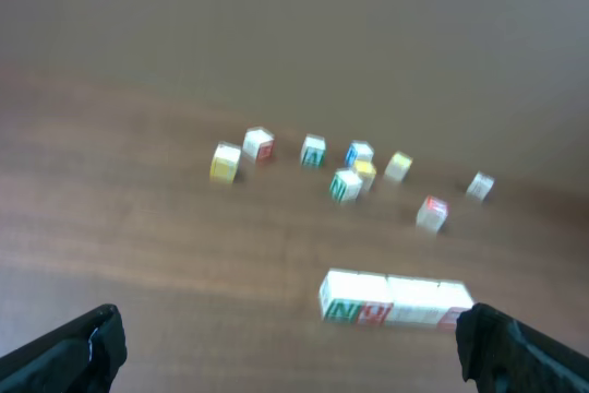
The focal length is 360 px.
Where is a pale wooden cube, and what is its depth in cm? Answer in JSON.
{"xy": [227, 153], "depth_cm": 43.9}
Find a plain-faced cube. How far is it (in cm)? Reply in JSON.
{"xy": [346, 185], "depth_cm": 46.6}
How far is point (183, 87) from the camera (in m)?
0.579
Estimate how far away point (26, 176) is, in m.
0.353
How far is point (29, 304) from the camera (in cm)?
25.4
